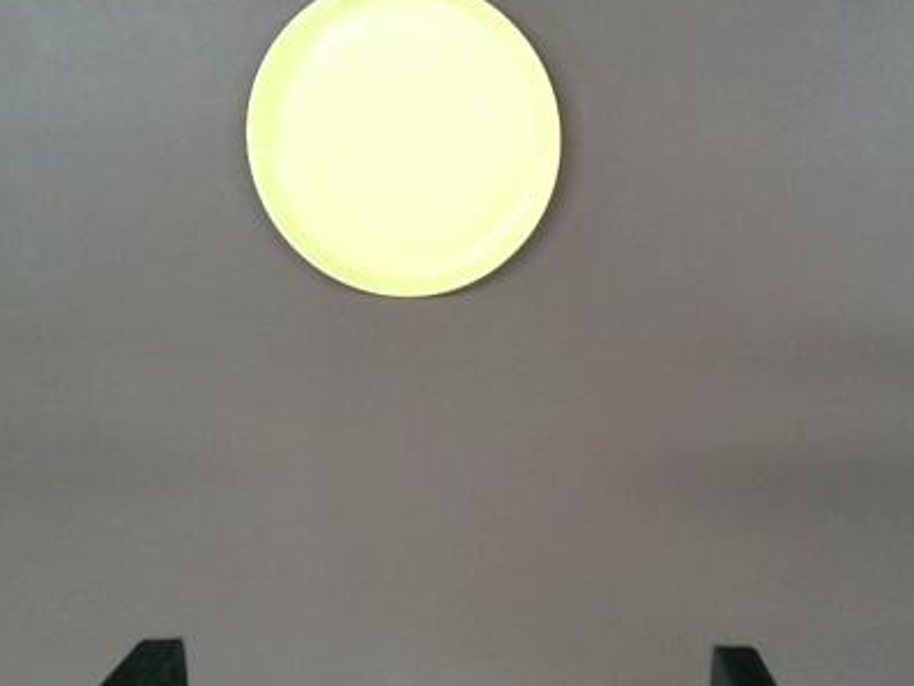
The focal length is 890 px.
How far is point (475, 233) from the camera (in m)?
0.549
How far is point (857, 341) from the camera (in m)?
0.567
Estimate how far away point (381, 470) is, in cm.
59.1
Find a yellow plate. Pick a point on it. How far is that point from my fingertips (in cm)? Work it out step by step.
Where the fingertips would meet: at (458, 668), depth ~ 16.4 cm
Yellow plate: at (401, 136), depth ~ 53.9 cm
Forward = object depth - fingertip depth = 53.9 - 16.4 = 37.5 cm
Right of the fingertips ~ -5.9 cm
Down from the fingertips ~ -18.5 cm
Distance = sqrt(forward**2 + right**2 + down**2) = sqrt(37.5**2 + (-5.9)**2 + (-18.5)**2) = 42.2 cm
